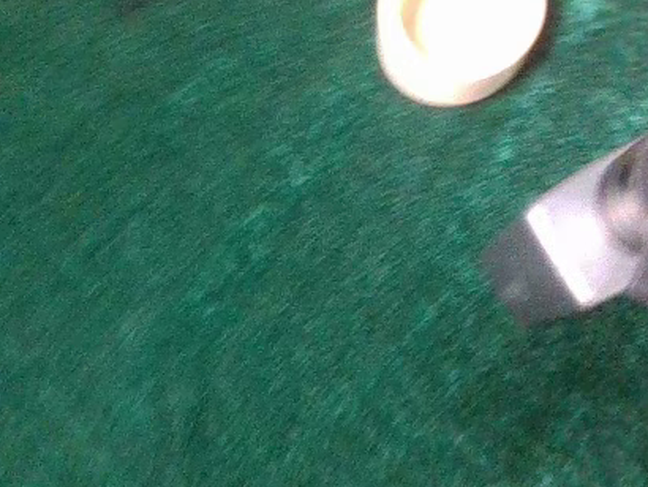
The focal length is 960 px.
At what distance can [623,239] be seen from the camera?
260mm

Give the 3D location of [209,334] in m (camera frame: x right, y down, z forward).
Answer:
(-0.045, 0.035, 0.371)

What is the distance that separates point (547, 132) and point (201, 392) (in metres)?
0.17

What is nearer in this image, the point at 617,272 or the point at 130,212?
the point at 617,272

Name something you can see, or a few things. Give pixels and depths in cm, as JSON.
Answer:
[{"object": "cream cup", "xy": [460, 11], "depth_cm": 38.1}]

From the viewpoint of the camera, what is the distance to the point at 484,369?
0.37m

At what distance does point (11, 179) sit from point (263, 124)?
10.4 centimetres

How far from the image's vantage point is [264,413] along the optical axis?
366 millimetres

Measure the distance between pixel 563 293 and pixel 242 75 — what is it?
0.554ft

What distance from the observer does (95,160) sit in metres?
0.38

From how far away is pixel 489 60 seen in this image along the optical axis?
0.36 meters

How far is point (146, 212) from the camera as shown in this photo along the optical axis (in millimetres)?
379

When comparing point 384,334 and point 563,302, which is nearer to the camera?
point 563,302

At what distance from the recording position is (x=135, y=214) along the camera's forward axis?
379 millimetres

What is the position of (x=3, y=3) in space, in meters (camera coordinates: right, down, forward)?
(-0.133, -0.100, 0.395)

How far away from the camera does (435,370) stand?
368 mm

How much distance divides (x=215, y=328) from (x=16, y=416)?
3.32 inches
